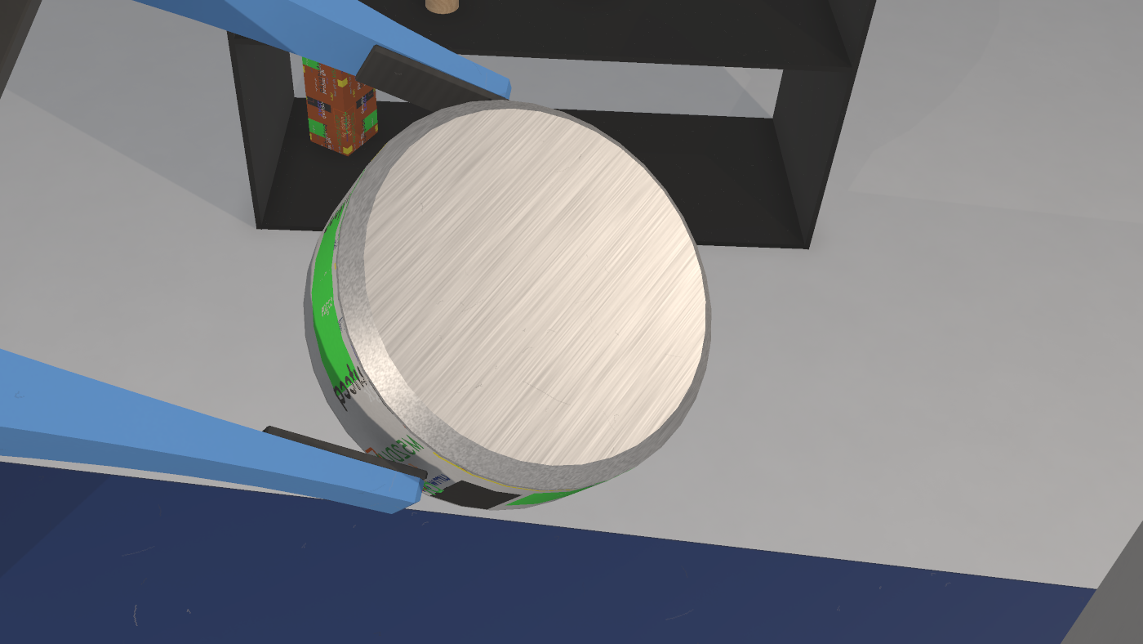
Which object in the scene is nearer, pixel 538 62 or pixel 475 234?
pixel 475 234

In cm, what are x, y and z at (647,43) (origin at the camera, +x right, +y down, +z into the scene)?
(9.0, -33.2, 141.3)

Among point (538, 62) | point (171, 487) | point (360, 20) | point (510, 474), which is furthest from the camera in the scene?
point (538, 62)

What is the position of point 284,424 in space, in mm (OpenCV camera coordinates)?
(-320, 114, 1320)

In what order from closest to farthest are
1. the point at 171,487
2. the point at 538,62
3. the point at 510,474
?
the point at 510,474 → the point at 171,487 → the point at 538,62

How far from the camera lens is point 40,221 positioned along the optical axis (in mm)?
1536

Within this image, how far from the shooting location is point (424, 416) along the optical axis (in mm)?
224

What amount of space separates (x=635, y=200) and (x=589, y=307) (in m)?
0.029

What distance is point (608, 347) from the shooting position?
9.65 inches

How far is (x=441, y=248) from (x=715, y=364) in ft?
3.993

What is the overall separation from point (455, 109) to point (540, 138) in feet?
0.062

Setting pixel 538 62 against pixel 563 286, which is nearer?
pixel 563 286

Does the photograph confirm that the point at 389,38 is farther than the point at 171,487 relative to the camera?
No

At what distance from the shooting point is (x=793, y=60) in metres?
1.407

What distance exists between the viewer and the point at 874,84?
6.278ft

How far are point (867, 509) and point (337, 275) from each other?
3.750 feet

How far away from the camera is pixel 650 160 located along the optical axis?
5.614 ft

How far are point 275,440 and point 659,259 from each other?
0.297 ft

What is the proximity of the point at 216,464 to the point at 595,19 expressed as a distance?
129.6 cm

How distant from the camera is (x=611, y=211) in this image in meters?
0.255

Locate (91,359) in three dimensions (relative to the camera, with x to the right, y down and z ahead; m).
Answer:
(-0.556, 0.043, 1.370)

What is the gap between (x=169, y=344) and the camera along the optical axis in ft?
4.579

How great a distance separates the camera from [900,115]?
1.853 metres
